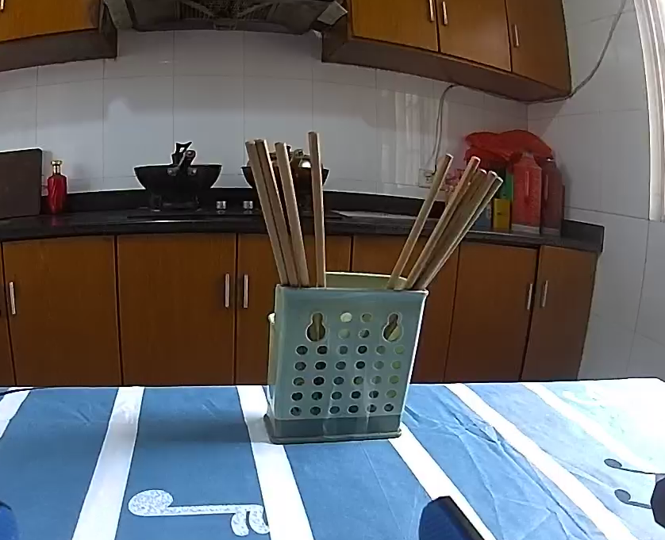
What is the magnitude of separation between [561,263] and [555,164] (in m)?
0.544

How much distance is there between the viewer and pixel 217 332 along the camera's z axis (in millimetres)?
1534

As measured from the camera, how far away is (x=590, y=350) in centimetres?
196.7

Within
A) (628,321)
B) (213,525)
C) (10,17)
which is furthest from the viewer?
(628,321)

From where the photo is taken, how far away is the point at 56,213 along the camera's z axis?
1.723 meters

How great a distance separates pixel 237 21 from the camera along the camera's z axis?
1827 mm

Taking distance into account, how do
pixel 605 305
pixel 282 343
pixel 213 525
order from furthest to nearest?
pixel 605 305, pixel 282 343, pixel 213 525

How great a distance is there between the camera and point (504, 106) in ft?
7.749

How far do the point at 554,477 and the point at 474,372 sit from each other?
1.511m

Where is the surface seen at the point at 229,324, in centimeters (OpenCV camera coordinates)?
(-33.1, 17.5, 154.5)

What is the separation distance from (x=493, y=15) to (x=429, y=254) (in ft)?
6.489

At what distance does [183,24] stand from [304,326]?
1886mm

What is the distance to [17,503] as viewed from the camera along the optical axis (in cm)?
26.4

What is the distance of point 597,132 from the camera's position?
192.3 cm

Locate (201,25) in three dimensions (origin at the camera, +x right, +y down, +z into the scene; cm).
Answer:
(-48.5, -106.6, 184.9)

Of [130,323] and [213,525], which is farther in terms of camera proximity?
[130,323]

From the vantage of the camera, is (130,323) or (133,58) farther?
(133,58)

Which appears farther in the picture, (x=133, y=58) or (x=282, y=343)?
(x=133, y=58)

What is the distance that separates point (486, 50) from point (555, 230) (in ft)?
2.762

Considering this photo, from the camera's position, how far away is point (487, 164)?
2.211 metres

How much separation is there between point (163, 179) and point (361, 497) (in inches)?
57.77

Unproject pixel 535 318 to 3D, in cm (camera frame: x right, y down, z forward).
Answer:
(84.0, 15.8, 188.3)

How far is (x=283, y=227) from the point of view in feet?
1.174
